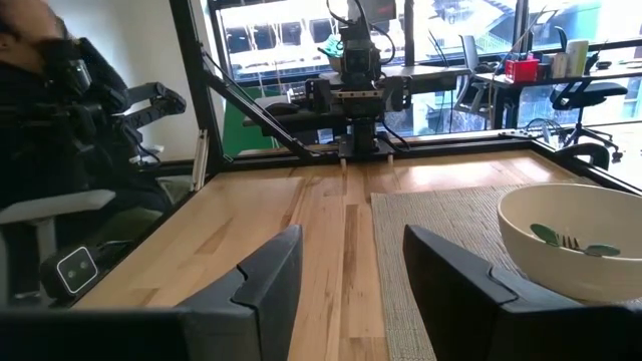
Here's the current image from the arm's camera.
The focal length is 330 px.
**Whether the white bowl at <594, 214> is to the gripper's right.**
Yes.

**Along the line the hand is pointing, how far ahead of the fingertips does the white bowl at <594, 214> lie?**
Around 22.4cm.

